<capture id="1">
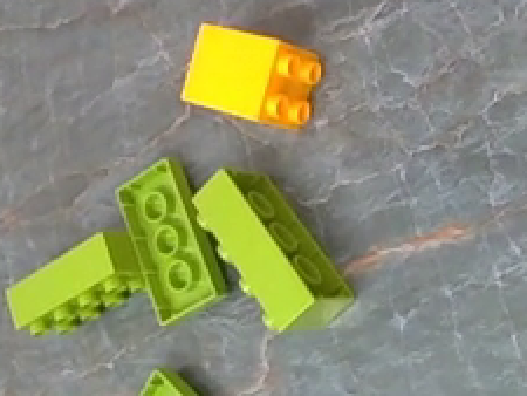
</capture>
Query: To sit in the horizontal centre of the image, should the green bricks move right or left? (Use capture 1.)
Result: right
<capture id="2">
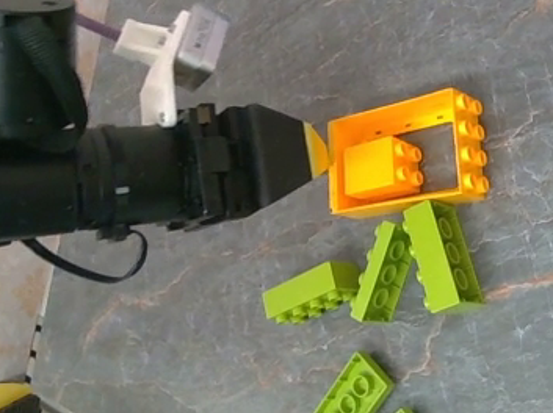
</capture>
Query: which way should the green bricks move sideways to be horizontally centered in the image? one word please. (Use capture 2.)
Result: left
